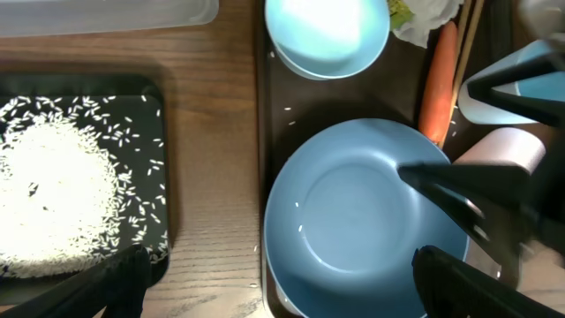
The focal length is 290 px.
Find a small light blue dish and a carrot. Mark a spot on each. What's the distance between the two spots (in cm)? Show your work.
Small light blue dish: pixel (328, 34), depth ≈ 30.4 cm
Carrot: pixel (434, 113), depth ≈ 30.0 cm
Gap across the image ≈ 14.0 cm
Depth gap = 30.4 − 30.0 = 0.4 cm
Distance = √(gap across the image² + depth gap²) = √(14.0² + 0.4²) = 14.0 cm
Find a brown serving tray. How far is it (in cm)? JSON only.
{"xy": [380, 94], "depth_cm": 31.7}
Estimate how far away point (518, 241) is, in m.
0.126
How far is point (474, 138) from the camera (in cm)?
33.5
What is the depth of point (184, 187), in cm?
28.6
